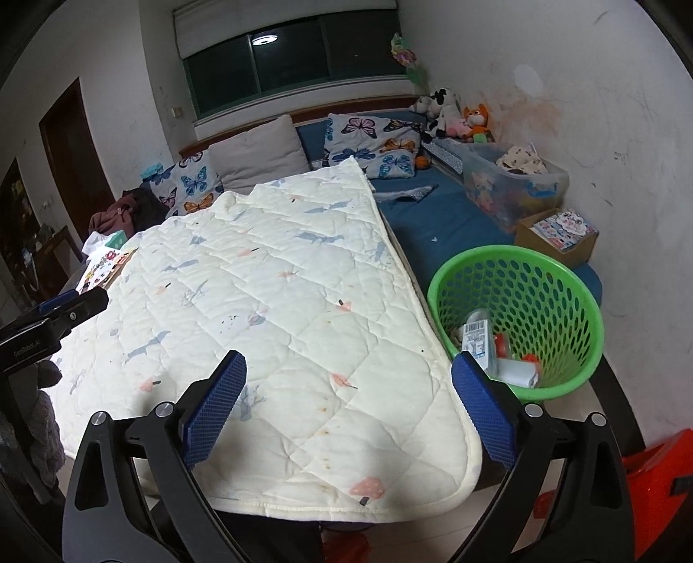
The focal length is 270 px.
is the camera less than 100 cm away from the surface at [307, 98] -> no
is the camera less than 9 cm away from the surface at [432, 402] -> no
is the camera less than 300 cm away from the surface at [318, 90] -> yes
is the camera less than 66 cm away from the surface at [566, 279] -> yes
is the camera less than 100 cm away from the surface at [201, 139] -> no
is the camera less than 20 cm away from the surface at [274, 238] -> no
